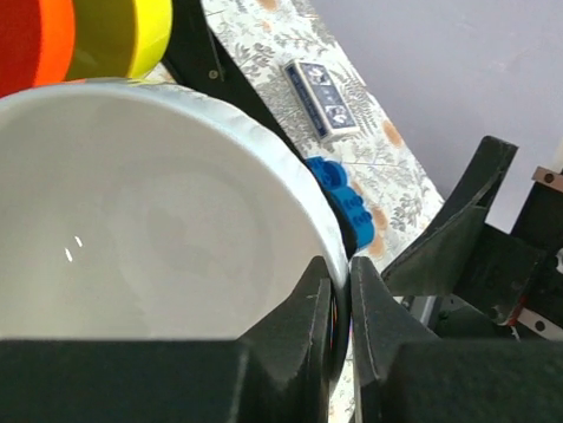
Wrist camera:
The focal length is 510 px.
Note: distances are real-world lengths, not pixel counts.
What distance separates the spot at pixel x=90, y=306 from the spot at pixel x=417, y=290?

about 0.171 m

Say how far the spot at pixel x=327, y=105 is from the spot at pixel x=462, y=167.

about 0.291 m

What depth does the camera see the spot at pixel x=463, y=76 at?

about 0.663 m

